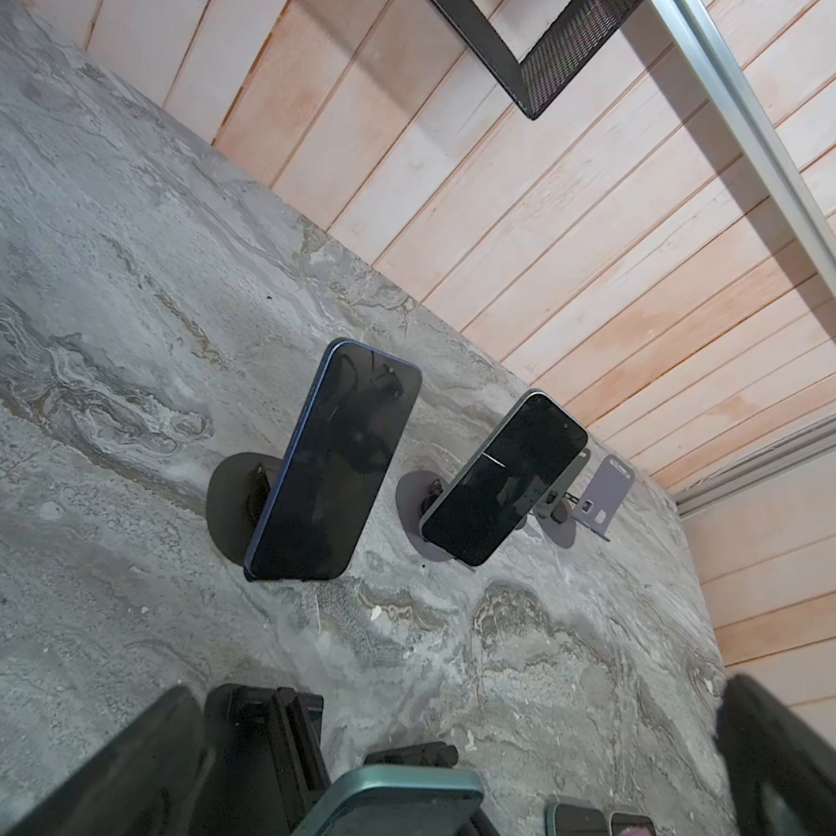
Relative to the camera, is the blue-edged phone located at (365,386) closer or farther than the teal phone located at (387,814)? farther
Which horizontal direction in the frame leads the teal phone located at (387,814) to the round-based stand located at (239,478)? left
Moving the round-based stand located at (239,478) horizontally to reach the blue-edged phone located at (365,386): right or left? right
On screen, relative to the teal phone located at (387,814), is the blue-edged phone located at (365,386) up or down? up
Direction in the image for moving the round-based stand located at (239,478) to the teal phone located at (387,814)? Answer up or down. down
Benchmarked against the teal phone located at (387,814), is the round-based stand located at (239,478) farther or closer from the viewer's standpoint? farther
